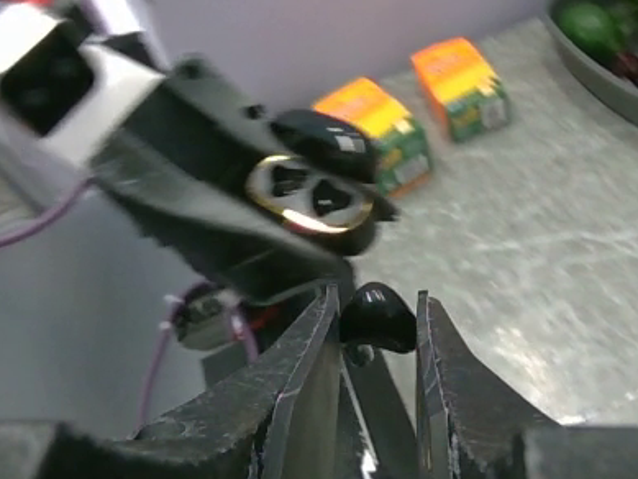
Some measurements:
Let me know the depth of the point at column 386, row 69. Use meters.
0.868 m
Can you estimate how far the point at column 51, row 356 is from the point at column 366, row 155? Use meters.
0.577 m
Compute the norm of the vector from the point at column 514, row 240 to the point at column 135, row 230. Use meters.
0.444 m
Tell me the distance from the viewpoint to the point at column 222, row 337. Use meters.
0.650 m
